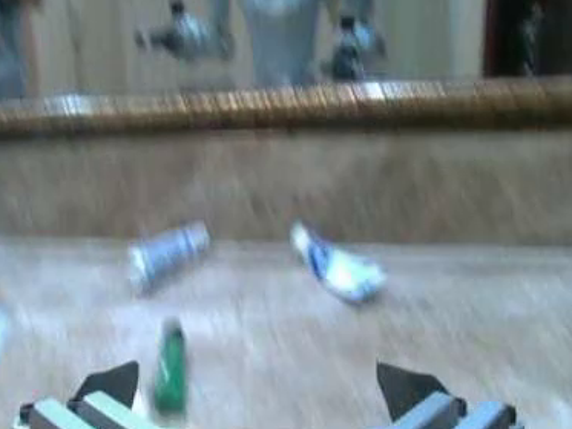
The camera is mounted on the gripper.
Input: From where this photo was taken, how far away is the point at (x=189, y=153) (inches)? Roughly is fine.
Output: approx. 29in
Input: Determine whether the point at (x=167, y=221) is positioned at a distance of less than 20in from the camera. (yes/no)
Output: no
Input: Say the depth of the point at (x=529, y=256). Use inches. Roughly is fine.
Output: approx. 28in
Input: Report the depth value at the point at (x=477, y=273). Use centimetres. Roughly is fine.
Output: approx. 68cm
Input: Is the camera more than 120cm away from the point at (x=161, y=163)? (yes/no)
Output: no
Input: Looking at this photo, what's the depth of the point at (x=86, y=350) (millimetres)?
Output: approx. 541mm
